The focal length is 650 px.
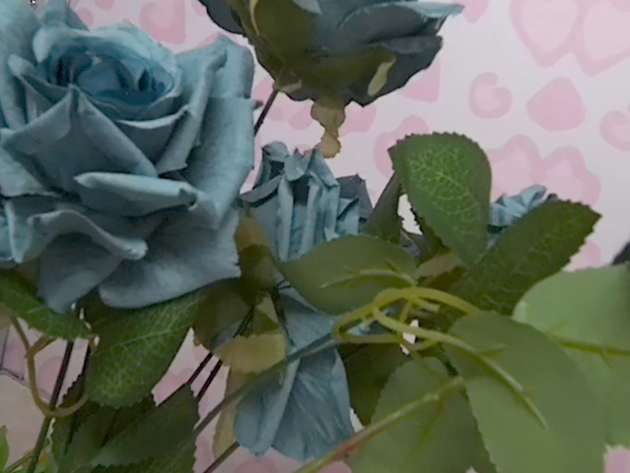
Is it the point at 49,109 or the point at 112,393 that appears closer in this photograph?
the point at 49,109

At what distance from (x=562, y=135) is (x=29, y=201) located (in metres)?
0.492

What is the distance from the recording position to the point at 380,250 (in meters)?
0.191

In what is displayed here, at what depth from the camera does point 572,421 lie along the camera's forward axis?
0.429 feet

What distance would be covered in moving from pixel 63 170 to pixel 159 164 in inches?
0.88

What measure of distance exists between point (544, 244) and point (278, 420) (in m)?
0.099

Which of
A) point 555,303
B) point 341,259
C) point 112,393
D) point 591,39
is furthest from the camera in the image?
point 591,39

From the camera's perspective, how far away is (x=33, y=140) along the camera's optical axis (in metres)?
0.143

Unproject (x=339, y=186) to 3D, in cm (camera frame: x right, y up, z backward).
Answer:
(0.9, 1.6, -22.4)

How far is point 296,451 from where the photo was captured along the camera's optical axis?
0.727ft

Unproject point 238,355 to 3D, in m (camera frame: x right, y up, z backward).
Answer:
(-0.024, -0.035, -0.209)

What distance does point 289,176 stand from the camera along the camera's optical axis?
0.209m

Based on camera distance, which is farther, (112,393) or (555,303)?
(112,393)

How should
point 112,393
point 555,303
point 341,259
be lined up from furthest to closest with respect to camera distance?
point 341,259 → point 112,393 → point 555,303

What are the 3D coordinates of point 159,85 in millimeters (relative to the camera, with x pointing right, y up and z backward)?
(-40, 37, -171)

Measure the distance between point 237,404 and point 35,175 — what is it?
0.342 ft

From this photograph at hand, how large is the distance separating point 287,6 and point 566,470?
12.7 cm

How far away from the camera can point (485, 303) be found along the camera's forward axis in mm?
161

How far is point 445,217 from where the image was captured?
0.585 feet

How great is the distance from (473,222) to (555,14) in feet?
1.436

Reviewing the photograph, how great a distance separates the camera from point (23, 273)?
0.155 meters

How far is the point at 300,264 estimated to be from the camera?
0.640ft
